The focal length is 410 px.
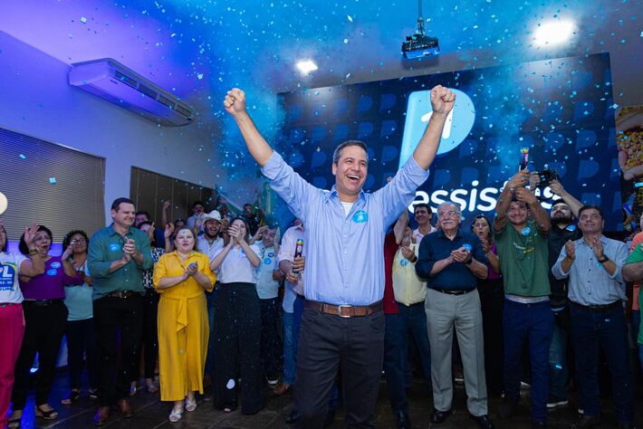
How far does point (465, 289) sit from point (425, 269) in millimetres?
358

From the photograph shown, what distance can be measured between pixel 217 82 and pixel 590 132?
593 centimetres

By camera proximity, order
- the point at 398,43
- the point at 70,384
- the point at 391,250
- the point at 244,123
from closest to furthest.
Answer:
the point at 244,123, the point at 391,250, the point at 70,384, the point at 398,43

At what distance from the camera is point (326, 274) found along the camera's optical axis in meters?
2.05

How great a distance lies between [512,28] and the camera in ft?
18.3

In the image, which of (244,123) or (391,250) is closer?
(244,123)

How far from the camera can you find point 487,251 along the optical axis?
12.8 feet

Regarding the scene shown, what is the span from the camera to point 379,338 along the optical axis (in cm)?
203

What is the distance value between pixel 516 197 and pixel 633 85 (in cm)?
633

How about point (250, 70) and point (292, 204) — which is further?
point (250, 70)

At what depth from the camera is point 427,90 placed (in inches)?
285

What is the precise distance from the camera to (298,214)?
222 cm

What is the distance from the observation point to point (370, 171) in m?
7.39

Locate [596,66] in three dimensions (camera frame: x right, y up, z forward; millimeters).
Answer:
(4180, 2252, 6289)

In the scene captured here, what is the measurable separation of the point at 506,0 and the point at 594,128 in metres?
2.80

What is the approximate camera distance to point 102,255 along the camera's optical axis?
3688 millimetres

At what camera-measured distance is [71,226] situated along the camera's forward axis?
20.5ft

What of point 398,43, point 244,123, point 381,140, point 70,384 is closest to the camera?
point 244,123

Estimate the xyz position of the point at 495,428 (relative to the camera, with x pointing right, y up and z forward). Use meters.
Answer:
(1.43, -1.76, 3.40)

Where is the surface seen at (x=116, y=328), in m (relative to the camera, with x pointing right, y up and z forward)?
(-1.83, -1.02, 3.69)

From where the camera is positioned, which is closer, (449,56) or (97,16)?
(97,16)

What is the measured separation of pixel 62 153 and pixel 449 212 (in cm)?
562

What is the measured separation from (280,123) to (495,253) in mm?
5054
